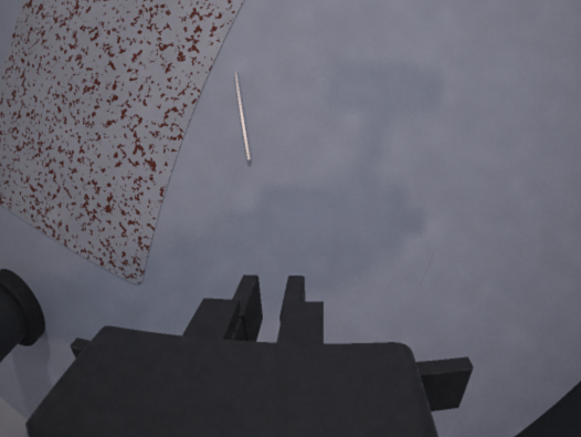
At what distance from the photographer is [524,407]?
0.986 feet

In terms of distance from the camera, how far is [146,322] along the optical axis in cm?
27.7

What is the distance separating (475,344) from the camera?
0.876 ft

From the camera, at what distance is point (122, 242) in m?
0.251

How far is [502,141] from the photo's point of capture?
0.209 meters

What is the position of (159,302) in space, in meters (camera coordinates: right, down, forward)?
(-0.114, 0.071, 0.268)

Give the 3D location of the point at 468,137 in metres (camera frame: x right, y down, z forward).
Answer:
(0.126, -0.058, 0.210)

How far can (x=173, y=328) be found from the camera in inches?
10.87

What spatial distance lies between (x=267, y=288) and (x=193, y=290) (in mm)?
62

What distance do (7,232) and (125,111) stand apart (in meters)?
0.199

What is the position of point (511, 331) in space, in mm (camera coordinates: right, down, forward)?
(212, 111, 261)

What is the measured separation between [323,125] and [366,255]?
9.9 centimetres

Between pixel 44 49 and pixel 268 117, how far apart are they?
0.681 feet

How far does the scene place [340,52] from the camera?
0.654ft

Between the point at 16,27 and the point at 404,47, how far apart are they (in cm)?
33.2

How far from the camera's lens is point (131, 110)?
0.218 m

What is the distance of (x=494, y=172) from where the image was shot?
216 mm

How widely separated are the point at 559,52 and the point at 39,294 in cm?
53.2
